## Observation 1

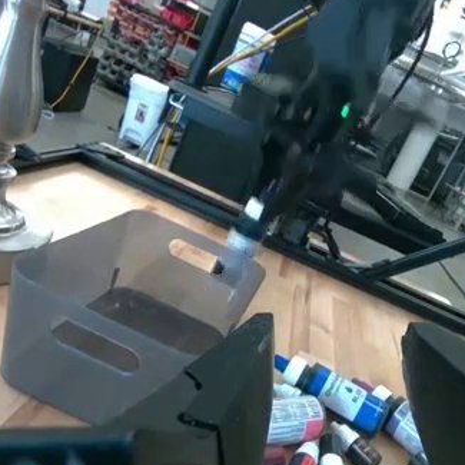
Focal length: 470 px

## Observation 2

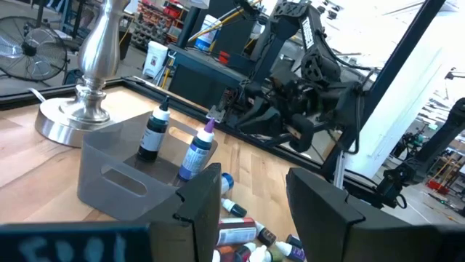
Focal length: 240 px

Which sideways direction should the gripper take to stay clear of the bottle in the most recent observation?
right
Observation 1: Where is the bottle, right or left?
right
